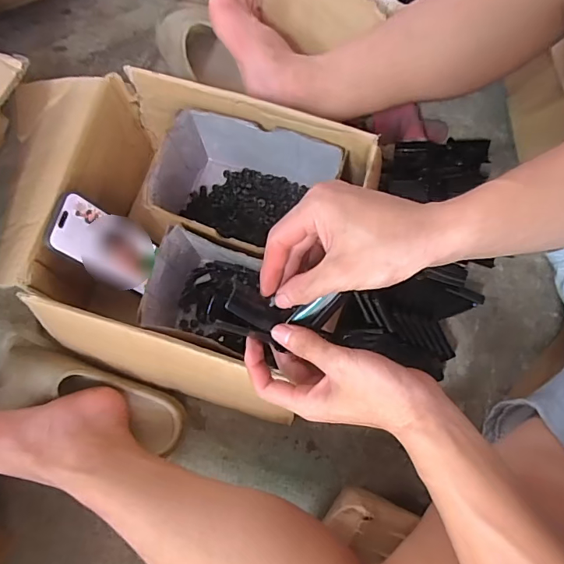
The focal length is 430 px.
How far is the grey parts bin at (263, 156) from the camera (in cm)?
55.0
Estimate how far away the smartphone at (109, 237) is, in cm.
51.4
